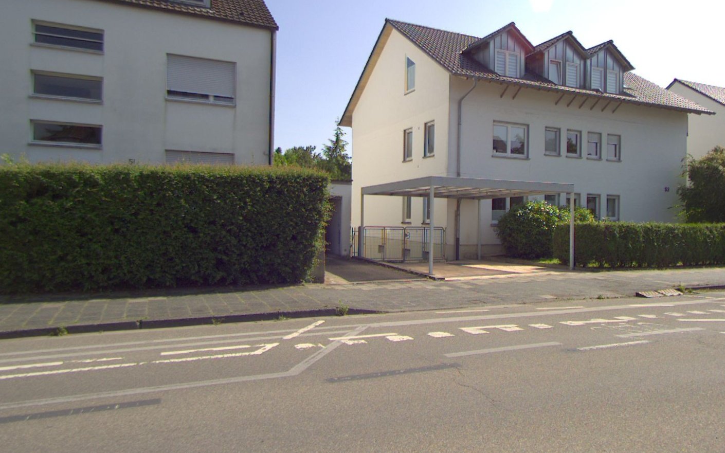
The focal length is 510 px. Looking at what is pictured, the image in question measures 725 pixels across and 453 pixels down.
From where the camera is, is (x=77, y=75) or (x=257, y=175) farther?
(x=77, y=75)

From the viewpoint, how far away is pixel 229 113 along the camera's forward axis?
54.7ft

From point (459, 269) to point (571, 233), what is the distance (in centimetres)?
475

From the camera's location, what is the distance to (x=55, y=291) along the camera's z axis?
8.62 m

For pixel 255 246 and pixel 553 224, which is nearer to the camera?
pixel 255 246

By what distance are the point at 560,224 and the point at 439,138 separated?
6106 mm

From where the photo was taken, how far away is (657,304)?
9017 mm

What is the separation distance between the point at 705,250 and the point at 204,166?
17039 mm

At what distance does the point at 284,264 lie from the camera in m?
11.2

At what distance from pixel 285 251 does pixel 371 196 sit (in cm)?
1593

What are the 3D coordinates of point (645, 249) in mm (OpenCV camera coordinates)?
(9327, 731, 16320)

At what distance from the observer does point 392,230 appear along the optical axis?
24.3m

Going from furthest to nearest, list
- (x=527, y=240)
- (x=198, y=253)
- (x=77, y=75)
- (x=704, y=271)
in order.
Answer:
(x=527, y=240), (x=77, y=75), (x=704, y=271), (x=198, y=253)

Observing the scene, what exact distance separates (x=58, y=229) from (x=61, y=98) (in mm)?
7436

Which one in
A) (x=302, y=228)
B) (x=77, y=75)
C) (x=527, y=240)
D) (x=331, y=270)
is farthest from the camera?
(x=527, y=240)

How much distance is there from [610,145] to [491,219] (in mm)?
8655

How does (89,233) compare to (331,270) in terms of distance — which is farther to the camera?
(331,270)

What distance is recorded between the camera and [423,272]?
512 inches

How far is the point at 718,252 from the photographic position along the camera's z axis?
17.8 m

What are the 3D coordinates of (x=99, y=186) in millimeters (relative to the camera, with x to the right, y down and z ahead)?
(-4749, -690, 9339)

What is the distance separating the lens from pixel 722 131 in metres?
29.7

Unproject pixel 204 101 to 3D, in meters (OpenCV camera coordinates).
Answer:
(-5.06, -3.87, 16.37)

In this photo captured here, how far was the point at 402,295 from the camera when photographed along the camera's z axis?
9.57 meters
